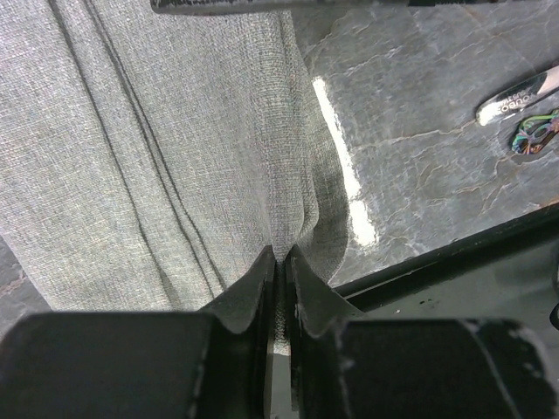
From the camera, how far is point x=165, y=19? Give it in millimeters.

~144 millimeters.

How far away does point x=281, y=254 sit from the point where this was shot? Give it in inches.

~5.6 inches.

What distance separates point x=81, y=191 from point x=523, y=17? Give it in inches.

~9.0 inches.

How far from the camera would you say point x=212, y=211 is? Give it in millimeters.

~170 millimeters.

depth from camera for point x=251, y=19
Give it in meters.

~0.141 meters.

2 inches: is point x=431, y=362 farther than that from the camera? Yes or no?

No.

